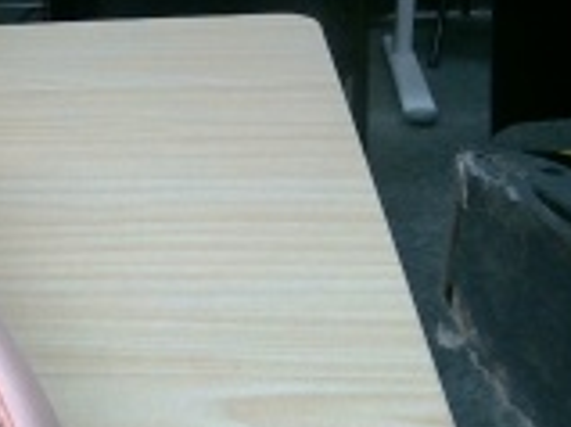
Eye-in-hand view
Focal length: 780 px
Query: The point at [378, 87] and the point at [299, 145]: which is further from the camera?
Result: the point at [378, 87]
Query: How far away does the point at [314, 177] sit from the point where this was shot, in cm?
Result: 32.1 cm
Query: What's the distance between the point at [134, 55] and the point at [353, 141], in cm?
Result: 16.1 cm
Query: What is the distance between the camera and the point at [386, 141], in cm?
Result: 172.1 cm
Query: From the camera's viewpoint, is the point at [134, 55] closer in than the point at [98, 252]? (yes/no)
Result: no
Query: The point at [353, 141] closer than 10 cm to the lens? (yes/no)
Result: no
